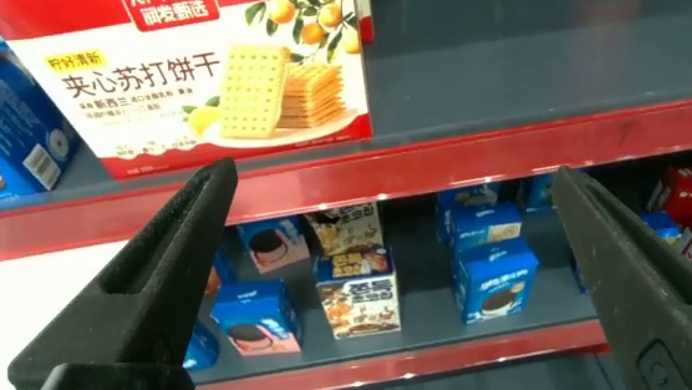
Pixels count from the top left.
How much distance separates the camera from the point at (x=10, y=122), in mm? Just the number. 298
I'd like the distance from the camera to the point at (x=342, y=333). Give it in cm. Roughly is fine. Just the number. 64
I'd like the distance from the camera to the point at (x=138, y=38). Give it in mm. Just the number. 236
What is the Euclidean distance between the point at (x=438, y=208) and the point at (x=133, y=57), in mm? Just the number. 547
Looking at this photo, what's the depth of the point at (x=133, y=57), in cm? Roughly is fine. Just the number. 24
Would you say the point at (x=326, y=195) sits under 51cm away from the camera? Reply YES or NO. YES
